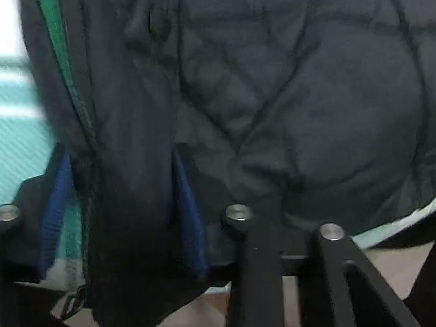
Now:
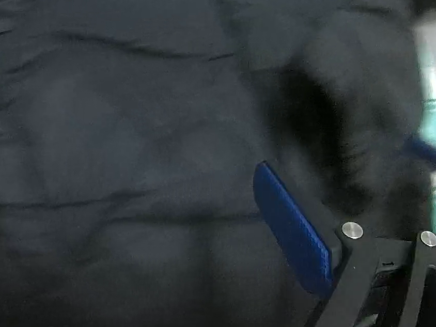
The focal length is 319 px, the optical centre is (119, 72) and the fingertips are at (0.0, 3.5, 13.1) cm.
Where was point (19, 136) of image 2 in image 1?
out of view
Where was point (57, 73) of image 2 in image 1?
out of view
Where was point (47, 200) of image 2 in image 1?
[255, 8]
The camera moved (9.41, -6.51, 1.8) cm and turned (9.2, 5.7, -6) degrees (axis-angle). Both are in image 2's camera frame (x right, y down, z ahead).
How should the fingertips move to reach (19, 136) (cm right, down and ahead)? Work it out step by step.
Same point in image 1: out of view, so can't triangulate
Depth ≈ 16.2 cm
Right of the camera ≈ -5.3 cm
Down from the camera ≈ 3.4 cm
From the fingertips = (right, down, depth) - fingertips = (-5.3, 3.4, 16.2) - (0.0, 3.5, 13.1) = (-5.3, -0.1, 3.1) cm
Would the fingertips close on that exact spot? no
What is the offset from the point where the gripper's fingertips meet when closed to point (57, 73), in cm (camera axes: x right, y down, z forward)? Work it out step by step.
Same point in image 1: out of view, so can't triangulate
Depth ≈ 18.4 cm
Right of the camera = (x - centre x) · depth / focal length = (57 - 119) · 18.4 / 319 = -3.6 cm
Down from the camera = (y - centre y) · depth / focal length = (73 - 72) · 18.4 / 319 = 0.1 cm
From the fingertips = (right, down, depth) - fingertips = (-3.6, 0.1, 18.4) - (0.0, 3.5, 13.1) = (-3.6, -3.4, 5.3) cm
Would the fingertips close on that exact spot? no
